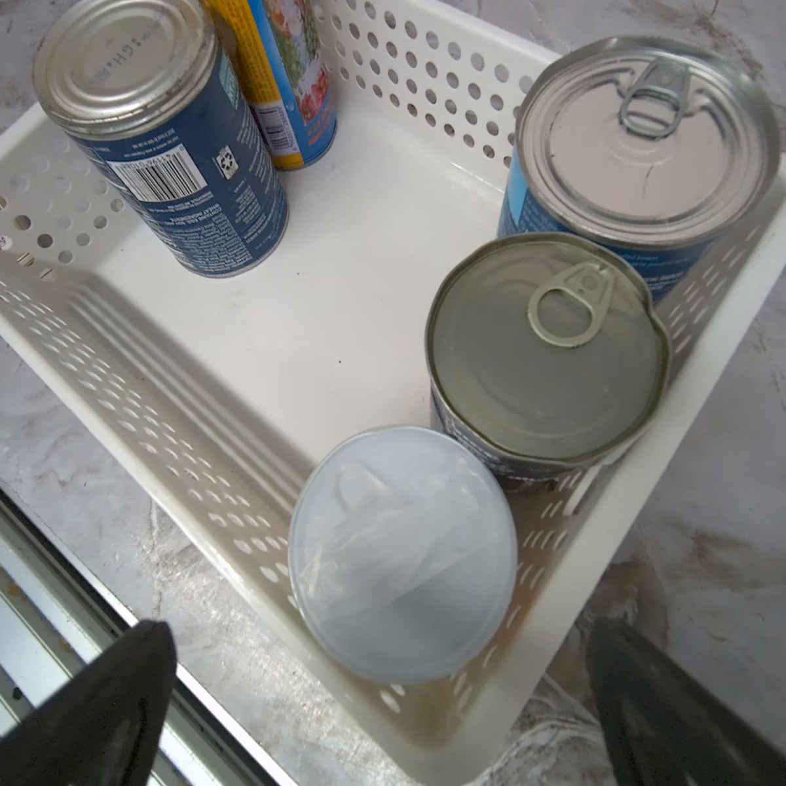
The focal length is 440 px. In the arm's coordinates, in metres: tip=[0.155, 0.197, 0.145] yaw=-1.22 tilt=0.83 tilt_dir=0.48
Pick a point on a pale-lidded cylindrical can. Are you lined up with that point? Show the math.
Pale-lidded cylindrical can: pixel (137, 88)
Spot straight below the gripper: (405, 621)
Offset right in the picture ≈ -0.111 m
Offset up in the picture ≈ 0.193 m
Picture right, in the arm's axes = (cos(yaw), sin(yaw)) = (cos(-1.22), sin(-1.22)) = (0.344, -0.939)
Picture up, in the arm's axes = (-sin(yaw), cos(yaw)) = (0.939, 0.344)
Move = offset right * picture right + offset up * picture up = -0.111 * (0.344, -0.939) + 0.193 * (0.939, 0.344) = (0.143, 0.171) m
New position = tip + move = (0.155, 0.197) + (0.143, 0.171) = (0.298, 0.368) m
Length of the move = sqrt(0.143^2 + 0.171^2) = 0.223 m
Lined up (within 0.02 m)? 0.223 >= 0.02, so no
